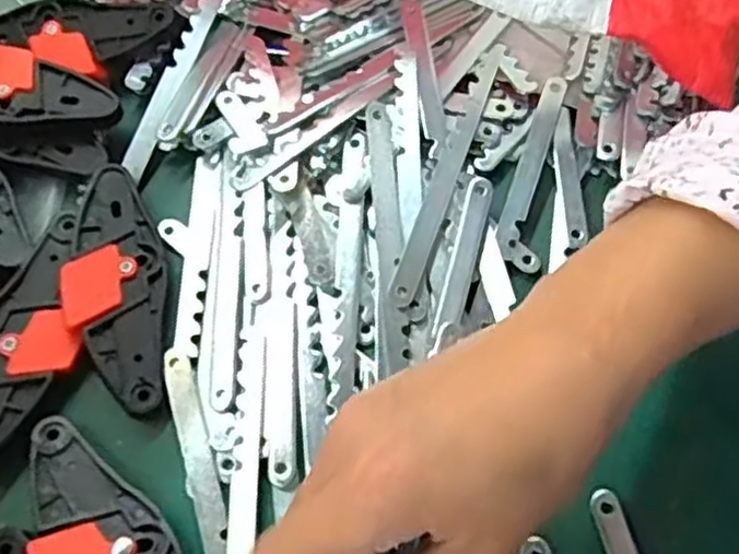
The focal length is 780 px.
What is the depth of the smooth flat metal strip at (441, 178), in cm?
41.0
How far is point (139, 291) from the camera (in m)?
0.372
